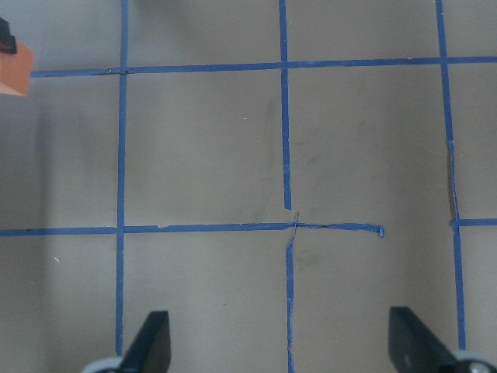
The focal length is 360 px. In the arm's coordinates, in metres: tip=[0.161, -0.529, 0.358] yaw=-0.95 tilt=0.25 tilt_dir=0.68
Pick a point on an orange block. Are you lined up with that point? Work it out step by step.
Orange block: at (16, 65)
Where the gripper would land: (265, 264)
Error right in the image ≈ -0.290 m
Error up in the image ≈ 0.241 m
Image right, in the arm's axes = (cos(yaw), sin(yaw)) = (cos(-0.95), sin(-0.95)) = (0.582, -0.813)
Image up, in the arm's axes = (-sin(yaw), cos(yaw)) = (0.813, 0.582)
Move = error right * image right + error up * image up = -0.290 * (0.582, -0.813) + 0.241 * (0.813, 0.582) = (0.027, 0.376) m
New position = tip + move = (0.161, -0.529) + (0.027, 0.376) = (0.188, -0.153) m
Distance to move = sqrt(0.027^2 + 0.376^2) = 0.377 m
Lined up (within 0.02 m)? 0.377 >= 0.02, so no
